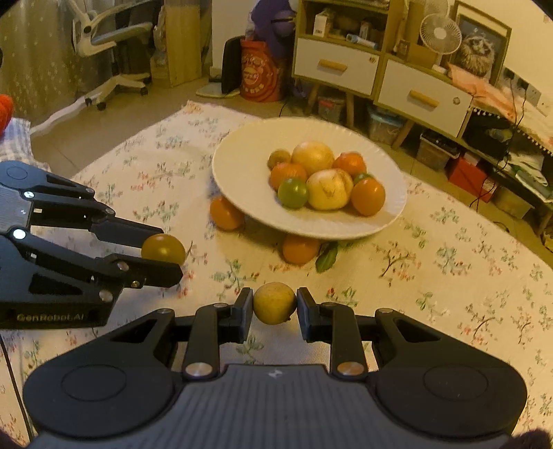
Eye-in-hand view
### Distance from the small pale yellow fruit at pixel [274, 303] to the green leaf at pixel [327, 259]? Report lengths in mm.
112

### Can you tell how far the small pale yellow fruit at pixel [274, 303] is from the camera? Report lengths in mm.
126

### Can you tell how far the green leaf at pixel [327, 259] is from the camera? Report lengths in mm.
227

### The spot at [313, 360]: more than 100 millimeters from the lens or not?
yep

